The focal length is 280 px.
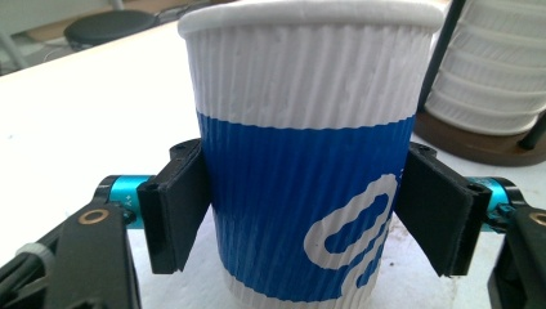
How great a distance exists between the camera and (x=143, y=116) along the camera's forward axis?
0.22m

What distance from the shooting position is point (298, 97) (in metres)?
0.05

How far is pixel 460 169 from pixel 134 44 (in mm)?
336

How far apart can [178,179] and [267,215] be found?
0.03 metres

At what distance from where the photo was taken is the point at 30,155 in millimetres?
187

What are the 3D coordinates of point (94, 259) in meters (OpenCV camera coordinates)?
(-0.033, 0.019, 0.051)

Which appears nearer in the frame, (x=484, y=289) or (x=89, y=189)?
(x=484, y=289)

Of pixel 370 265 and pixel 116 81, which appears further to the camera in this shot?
pixel 116 81

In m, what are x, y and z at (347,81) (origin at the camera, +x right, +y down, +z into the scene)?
(0.014, -0.014, 0.053)

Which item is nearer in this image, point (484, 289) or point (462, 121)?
point (484, 289)

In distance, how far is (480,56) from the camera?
0.503 ft

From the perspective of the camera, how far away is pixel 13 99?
9.31 inches

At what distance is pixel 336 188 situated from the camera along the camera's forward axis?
2.46 inches

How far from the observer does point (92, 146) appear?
7.57 inches

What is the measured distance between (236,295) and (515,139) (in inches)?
7.43

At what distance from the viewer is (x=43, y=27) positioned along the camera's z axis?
1.72 metres

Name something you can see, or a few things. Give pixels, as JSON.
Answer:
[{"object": "blue-and-white cup", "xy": [303, 148]}]

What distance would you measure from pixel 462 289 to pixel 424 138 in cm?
9.8
